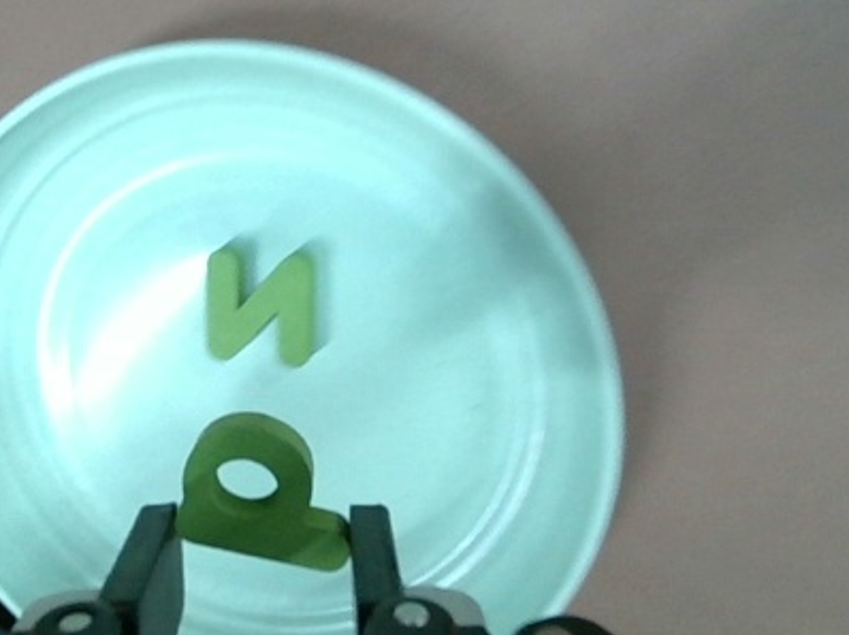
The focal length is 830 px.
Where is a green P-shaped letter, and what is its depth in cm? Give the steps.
Location: (274, 527)
Endpoints: (257, 554), (284, 425)
Span in the image = sqrt((284 - 257)**2 + (554 - 425)**2) = 132 px
Actual span ~ 2.3 cm
Distance from the camera = focal length * actual span / span in the image = 830 * 2.3 / 132 = 14.5 cm
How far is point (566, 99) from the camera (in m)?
0.208
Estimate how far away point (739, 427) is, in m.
0.220
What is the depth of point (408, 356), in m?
0.225
